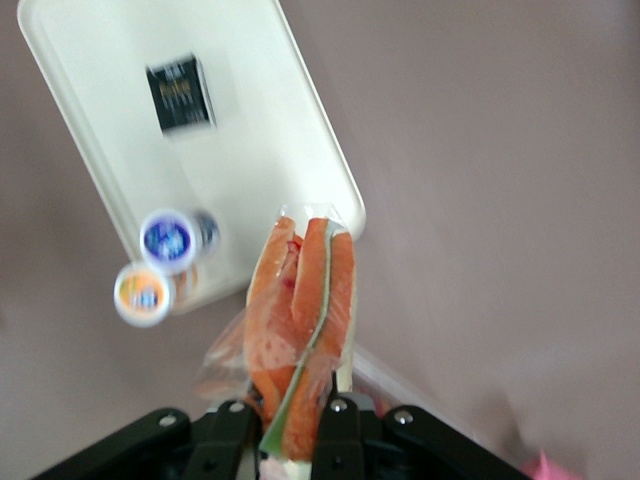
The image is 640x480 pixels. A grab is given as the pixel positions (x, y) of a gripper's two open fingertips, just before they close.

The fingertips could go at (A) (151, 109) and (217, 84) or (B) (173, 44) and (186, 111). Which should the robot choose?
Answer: A

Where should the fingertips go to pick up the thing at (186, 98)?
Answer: [[152, 108], [218, 91]]

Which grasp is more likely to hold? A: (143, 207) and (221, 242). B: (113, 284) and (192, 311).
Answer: B

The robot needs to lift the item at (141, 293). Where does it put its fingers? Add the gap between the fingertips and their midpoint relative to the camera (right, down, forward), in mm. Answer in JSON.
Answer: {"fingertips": [[134, 251], [201, 276]], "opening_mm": 73, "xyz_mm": [-159, 24, 390]}

